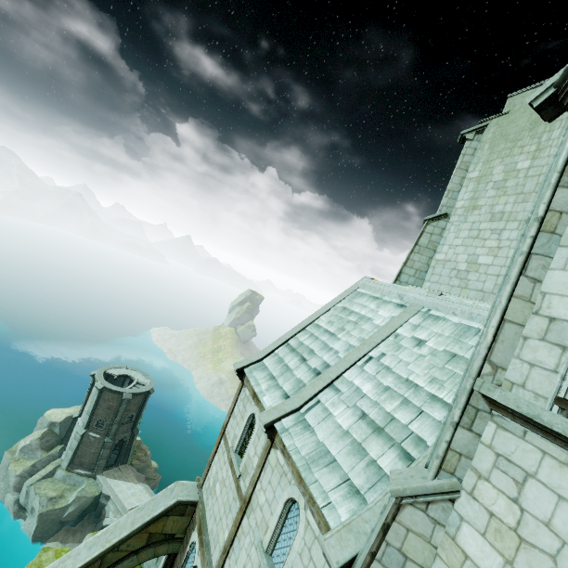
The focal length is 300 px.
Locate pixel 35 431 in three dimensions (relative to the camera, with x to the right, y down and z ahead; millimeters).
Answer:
(-30775, 18275, 36618)

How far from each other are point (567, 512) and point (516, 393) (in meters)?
1.33

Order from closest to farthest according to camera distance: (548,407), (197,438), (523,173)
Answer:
(548,407)
(523,173)
(197,438)

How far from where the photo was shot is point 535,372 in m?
4.12

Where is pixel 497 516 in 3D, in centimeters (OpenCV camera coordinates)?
(283, 308, 398)

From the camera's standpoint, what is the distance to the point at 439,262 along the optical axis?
13.2 m

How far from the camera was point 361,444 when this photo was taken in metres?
7.42

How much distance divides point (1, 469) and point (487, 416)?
159 feet

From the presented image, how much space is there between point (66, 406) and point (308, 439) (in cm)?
7360

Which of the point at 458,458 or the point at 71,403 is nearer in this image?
the point at 458,458

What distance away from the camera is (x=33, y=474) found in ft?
106

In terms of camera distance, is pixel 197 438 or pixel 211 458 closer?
pixel 211 458

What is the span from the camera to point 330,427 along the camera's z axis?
27.2ft

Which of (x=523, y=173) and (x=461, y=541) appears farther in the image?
(x=523, y=173)

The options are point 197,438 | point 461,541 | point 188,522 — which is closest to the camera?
point 461,541

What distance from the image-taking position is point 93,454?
3405 centimetres

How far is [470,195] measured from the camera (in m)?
13.0

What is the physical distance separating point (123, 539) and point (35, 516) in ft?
100.0

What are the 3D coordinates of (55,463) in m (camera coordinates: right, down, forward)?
(-25.98, 20.43, 33.58)

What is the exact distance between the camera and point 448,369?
26.2 ft

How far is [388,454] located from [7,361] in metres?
90.3

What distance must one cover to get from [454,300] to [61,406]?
76297mm

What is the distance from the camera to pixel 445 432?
4.65 metres
